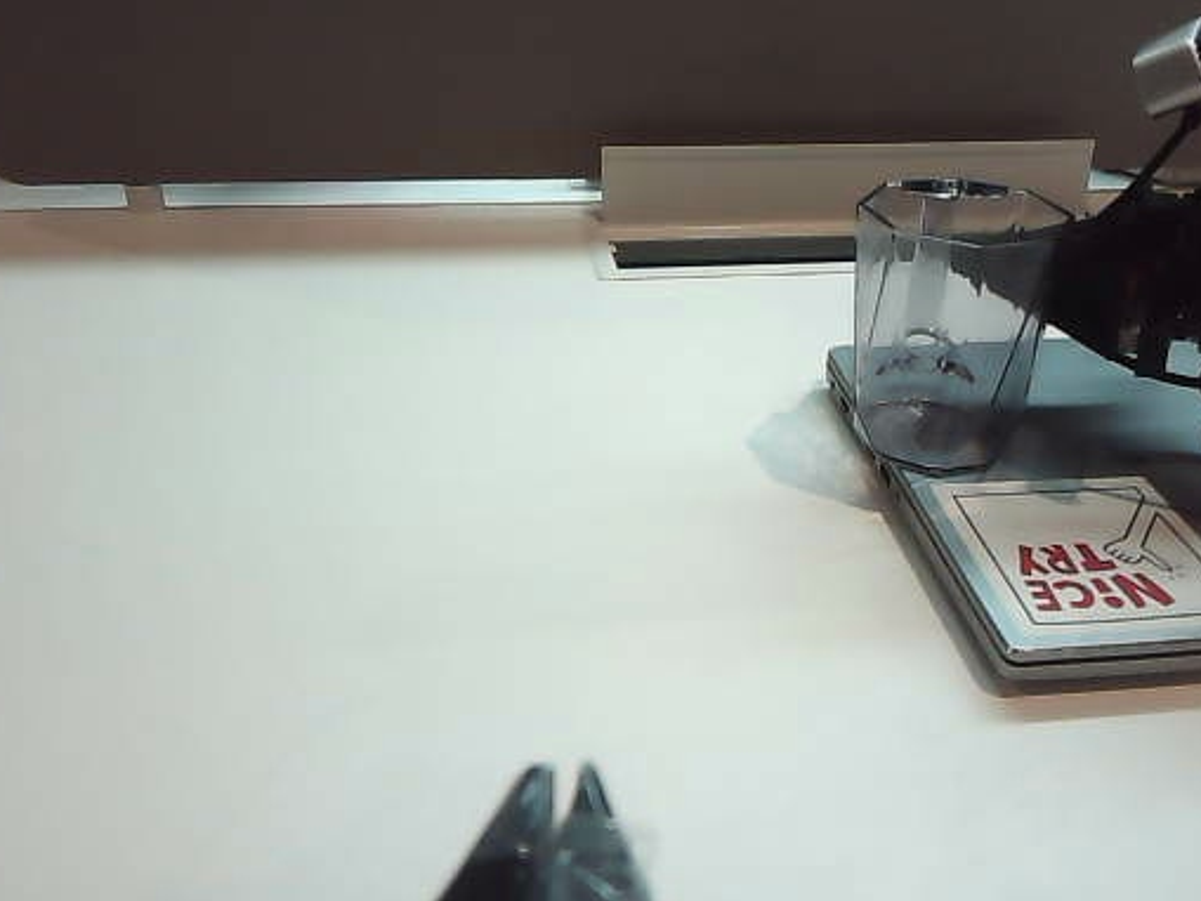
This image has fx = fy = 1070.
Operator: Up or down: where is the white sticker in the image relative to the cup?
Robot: Down
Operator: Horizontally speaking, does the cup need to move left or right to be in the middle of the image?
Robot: Left
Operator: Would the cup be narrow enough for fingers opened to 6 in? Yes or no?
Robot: Yes
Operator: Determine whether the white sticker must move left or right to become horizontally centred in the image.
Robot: Left
